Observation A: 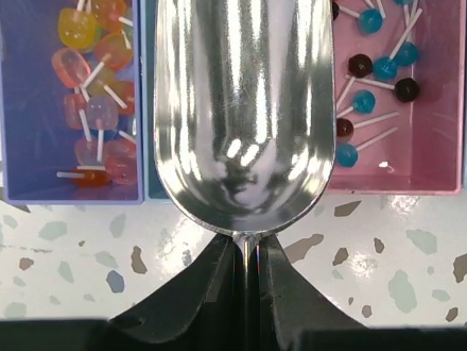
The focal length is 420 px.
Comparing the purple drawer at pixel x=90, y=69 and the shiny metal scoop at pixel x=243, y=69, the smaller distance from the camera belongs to the shiny metal scoop.
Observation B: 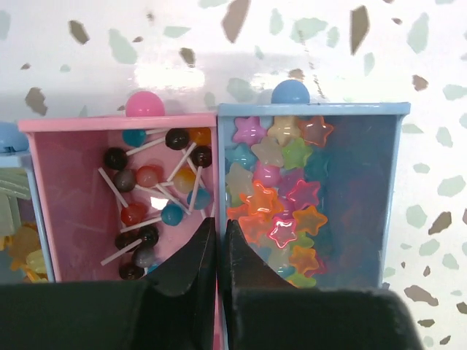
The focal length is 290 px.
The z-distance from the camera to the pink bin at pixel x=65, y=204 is 136 mm.
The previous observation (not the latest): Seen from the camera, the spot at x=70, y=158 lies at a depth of 265 mm.
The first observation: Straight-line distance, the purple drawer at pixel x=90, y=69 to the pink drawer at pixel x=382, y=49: 177 mm.
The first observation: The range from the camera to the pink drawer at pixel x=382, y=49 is 238 mm.
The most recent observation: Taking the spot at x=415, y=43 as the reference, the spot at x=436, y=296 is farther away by 44 mm.
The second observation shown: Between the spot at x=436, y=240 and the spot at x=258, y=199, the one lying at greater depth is the spot at x=436, y=240.
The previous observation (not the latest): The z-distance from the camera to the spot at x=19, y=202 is 216 mm.
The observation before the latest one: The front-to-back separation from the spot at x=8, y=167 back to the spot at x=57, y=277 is 80 mm.
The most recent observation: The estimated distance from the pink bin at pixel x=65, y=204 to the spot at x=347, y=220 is 145 mm.
